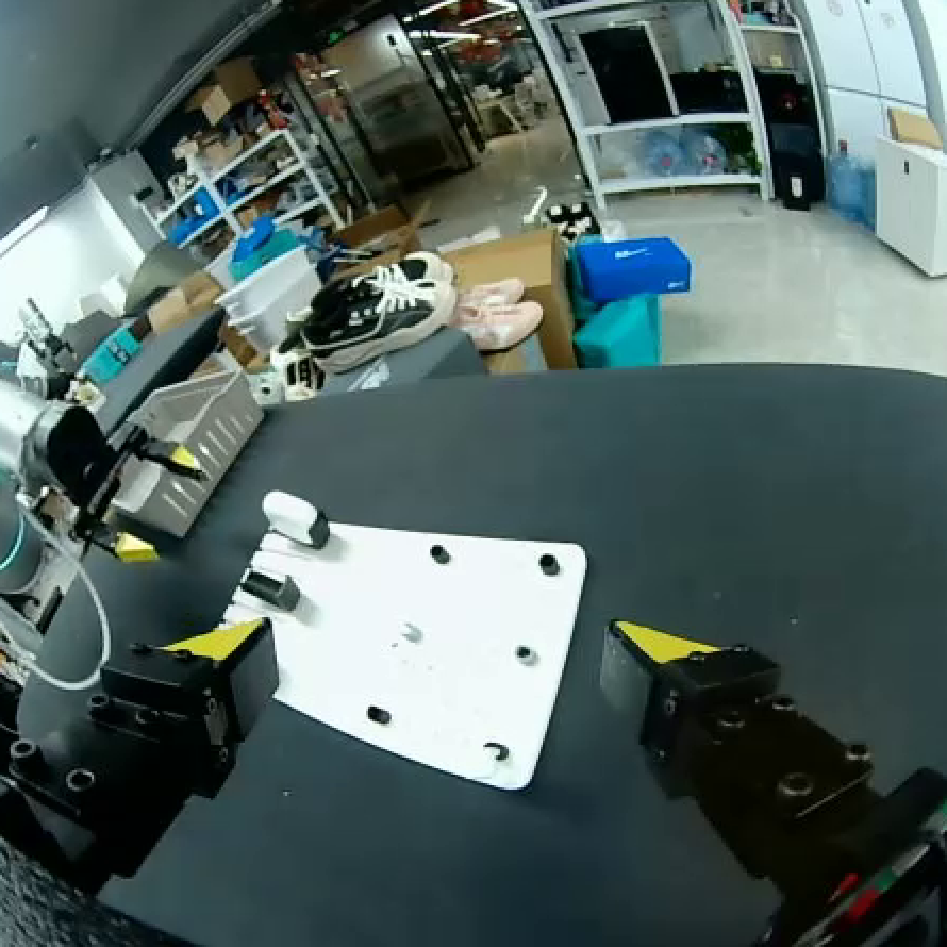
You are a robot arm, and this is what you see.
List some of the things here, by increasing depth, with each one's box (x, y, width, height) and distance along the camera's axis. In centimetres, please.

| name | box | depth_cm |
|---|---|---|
| white plastic board | [226, 524, 361, 266] | 26.8 |
| gray plastic basket | [113, 368, 149, 168] | 52.9 |
| black sneaker | [302, 275, 156, 97] | 77.5 |
| black sneaker | [306, 251, 147, 68] | 83.1 |
| pink shoe | [453, 302, 90, 51] | 88.6 |
| pink shoe | [460, 277, 66, 29] | 97.3 |
| blue box | [579, 238, 113, 64] | 109.7 |
| cardboard box | [445, 228, 132, 142] | 111.8 |
| teal box | [575, 296, 87, 72] | 112.8 |
| white plastic bin | [217, 247, 104, 104] | 165.6 |
| cardboard box | [147, 270, 76, 64] | 208.0 |

